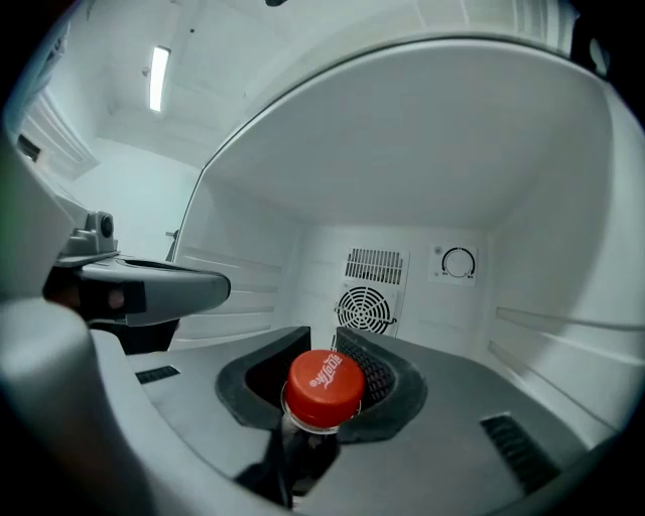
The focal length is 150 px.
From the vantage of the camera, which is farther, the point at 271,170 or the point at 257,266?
the point at 257,266

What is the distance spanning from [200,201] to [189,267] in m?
0.092

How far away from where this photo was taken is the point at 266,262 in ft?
0.888

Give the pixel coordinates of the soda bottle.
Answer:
[326,388]

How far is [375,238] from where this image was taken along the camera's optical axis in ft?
0.763

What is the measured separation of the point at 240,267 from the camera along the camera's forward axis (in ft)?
0.755

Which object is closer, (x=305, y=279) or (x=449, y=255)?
(x=449, y=255)

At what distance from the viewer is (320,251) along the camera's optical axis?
0.282 m

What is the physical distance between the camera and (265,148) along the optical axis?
0.368 feet

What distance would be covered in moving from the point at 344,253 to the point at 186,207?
248mm

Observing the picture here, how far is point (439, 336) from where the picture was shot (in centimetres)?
15.8

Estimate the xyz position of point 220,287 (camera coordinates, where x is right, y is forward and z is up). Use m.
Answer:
(-0.079, 0.100, -0.027)

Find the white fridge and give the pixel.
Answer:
(523, 332)

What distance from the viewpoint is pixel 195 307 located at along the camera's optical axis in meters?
0.080

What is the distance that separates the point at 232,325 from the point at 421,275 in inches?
12.11

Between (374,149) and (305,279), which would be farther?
(305,279)

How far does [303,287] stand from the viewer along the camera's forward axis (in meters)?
0.288

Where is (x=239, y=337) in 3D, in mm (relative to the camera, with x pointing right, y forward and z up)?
(-156, 234, -156)

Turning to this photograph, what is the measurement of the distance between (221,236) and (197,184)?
0.269 feet
